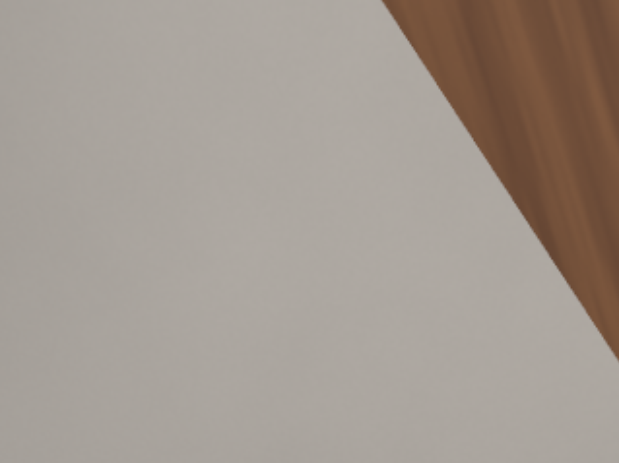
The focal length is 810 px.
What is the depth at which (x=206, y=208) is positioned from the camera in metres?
0.108

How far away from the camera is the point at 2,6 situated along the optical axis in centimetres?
10.6

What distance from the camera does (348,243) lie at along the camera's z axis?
0.353 ft

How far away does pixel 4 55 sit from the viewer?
10.7 centimetres

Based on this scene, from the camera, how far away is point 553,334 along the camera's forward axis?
10.8 centimetres

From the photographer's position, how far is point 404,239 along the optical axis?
0.351 feet

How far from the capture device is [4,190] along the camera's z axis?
0.110 metres
